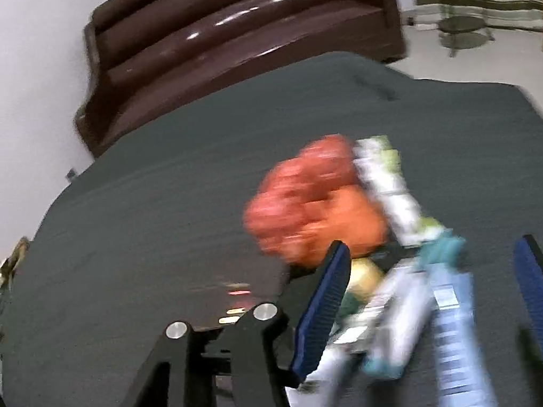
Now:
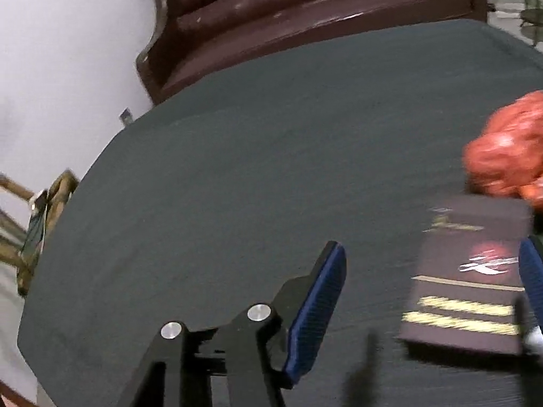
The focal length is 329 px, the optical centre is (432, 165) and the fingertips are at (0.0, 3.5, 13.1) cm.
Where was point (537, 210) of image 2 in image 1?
[293, 267]
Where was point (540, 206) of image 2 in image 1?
[295, 263]
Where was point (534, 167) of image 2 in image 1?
[295, 223]
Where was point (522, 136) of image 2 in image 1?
[284, 192]
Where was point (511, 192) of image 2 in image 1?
[271, 251]
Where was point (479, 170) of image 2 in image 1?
[252, 230]
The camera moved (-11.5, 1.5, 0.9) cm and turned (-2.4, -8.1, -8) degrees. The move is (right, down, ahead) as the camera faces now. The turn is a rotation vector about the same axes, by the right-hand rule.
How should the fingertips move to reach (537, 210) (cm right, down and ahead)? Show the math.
Same point in image 1: (293, 267)
Lens distortion: too large to triangulate
Depth by eye ≈ 17.2 cm
Right of the camera ≈ 5.7 cm
Down from the camera ≈ 2.5 cm
From the fingertips = (right, down, depth) - fingertips = (5.7, 2.5, 17.2) - (0.0, 3.5, 13.1) = (5.7, -1.0, 4.1) cm
If I closed now, would that point be between the fingertips? no
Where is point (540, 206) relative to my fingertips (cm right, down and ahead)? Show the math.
Same point in image 1: (295, 263)
Lens distortion: too large to triangulate
Depth by eye ≈ 17.1 cm
Right of the camera ≈ 5.9 cm
Down from the camera ≈ 2.3 cm
From the fingertips = (right, down, depth) - fingertips = (5.9, 2.3, 17.1) - (0.0, 3.5, 13.1) = (5.9, -1.2, 4.0) cm
If I closed now, would that point be between the fingertips? no
